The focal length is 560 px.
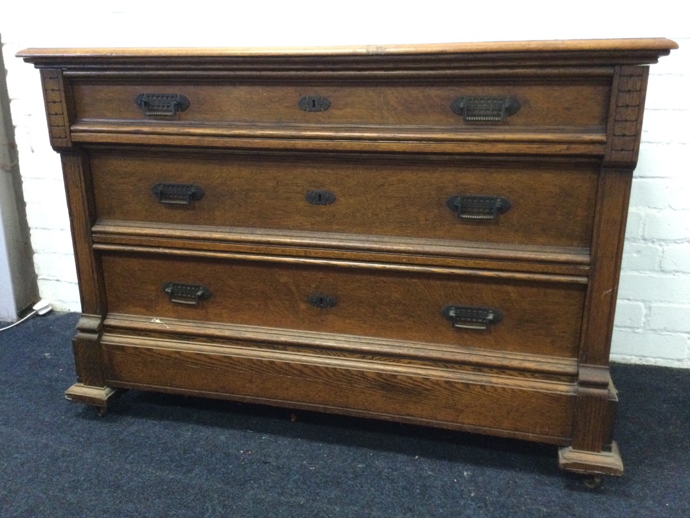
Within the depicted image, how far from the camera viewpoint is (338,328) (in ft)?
4.51

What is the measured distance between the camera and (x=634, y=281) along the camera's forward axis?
5.80ft

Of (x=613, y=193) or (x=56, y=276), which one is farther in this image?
(x=56, y=276)

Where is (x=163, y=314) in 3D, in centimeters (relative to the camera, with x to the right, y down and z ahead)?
(-48, 14, 148)

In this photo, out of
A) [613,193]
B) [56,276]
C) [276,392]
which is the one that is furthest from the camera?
[56,276]

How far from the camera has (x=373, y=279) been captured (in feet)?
4.33

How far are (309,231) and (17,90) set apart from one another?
139 cm

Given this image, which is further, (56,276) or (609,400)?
(56,276)

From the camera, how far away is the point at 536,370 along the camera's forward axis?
127 cm

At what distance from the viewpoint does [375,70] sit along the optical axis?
1174 mm

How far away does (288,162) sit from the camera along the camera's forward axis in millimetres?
1292

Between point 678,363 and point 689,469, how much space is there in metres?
0.55

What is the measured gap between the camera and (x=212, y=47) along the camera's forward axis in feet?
4.02

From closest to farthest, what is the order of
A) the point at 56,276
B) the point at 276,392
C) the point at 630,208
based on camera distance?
the point at 276,392 → the point at 630,208 → the point at 56,276

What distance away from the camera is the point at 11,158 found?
6.86ft

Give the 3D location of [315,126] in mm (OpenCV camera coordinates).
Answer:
(-64, -291, 1242)

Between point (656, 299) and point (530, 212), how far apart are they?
84 centimetres

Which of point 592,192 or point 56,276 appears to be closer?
point 592,192

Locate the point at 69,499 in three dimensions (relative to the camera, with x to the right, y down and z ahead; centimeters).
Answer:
(-62, 54, 127)

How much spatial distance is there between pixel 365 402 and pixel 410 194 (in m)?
0.52

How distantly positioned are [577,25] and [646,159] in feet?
1.45

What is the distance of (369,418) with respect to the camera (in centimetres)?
150

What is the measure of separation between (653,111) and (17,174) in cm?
218
